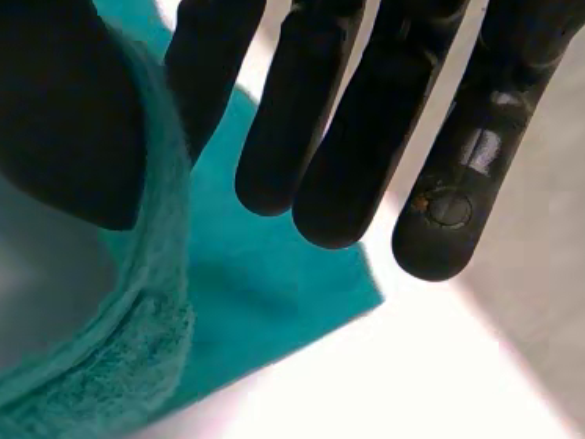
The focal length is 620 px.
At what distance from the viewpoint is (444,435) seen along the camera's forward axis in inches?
16.14

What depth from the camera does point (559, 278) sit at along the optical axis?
0.62 m

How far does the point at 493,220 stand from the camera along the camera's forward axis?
25.17 inches

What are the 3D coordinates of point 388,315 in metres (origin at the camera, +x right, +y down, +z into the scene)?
(0.073, 0.075, 0.482)

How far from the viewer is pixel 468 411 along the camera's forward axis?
46.2cm

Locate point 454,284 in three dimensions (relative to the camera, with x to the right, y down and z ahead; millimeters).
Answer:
(162, 67, 635)

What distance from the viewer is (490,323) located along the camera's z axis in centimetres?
65.0

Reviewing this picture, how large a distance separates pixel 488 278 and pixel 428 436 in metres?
0.29

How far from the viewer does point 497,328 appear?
0.65m

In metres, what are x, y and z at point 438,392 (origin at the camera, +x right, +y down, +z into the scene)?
(0.105, 0.125, 0.447)

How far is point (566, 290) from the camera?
0.62m

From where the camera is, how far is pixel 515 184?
62.6 centimetres

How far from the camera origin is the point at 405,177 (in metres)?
0.67
